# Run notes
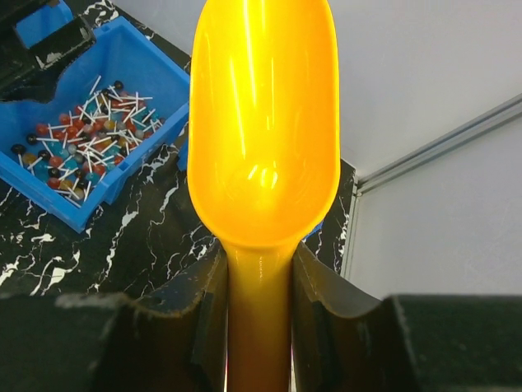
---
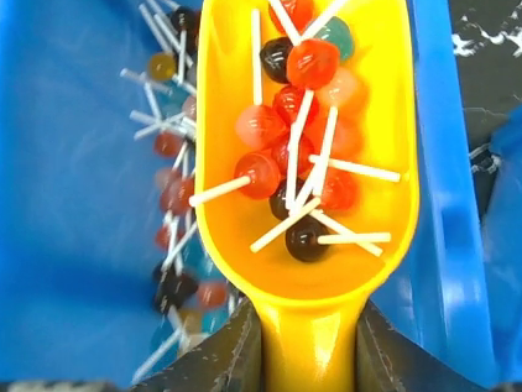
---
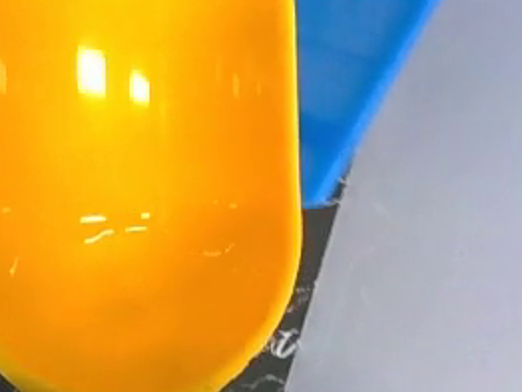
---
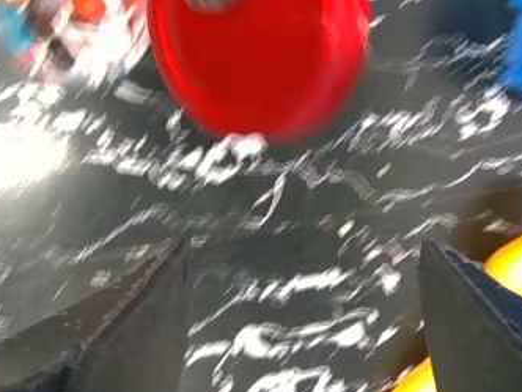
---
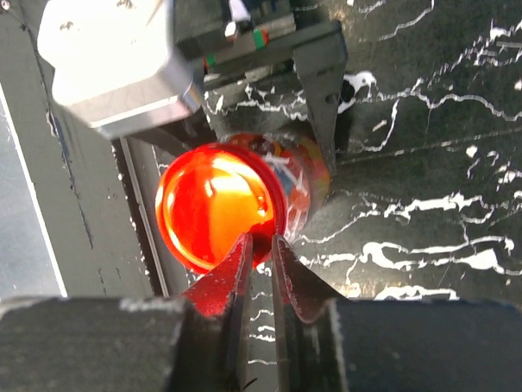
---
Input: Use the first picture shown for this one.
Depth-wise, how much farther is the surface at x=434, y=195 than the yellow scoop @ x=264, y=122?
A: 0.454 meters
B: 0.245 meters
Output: A
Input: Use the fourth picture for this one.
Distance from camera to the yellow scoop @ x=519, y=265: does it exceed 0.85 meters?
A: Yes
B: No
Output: B
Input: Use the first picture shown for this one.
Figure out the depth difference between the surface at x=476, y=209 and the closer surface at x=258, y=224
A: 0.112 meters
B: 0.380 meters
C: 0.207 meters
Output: B
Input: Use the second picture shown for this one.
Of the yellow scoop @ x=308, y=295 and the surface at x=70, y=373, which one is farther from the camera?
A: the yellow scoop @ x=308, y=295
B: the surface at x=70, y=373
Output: B
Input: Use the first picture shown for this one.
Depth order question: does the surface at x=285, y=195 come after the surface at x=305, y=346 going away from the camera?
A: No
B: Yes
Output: B
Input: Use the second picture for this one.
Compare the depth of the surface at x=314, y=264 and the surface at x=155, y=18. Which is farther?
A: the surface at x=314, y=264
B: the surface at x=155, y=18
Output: B
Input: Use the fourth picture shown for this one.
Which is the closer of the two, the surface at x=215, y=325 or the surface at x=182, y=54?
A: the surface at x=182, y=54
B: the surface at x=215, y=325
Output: A
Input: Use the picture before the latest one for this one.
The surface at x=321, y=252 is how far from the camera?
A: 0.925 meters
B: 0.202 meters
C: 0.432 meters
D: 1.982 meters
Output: C
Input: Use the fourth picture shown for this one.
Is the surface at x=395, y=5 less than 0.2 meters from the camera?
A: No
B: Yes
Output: A
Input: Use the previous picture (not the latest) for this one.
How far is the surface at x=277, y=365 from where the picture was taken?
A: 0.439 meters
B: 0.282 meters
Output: A
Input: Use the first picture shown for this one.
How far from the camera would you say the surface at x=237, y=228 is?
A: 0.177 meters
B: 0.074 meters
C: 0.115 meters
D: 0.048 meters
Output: C
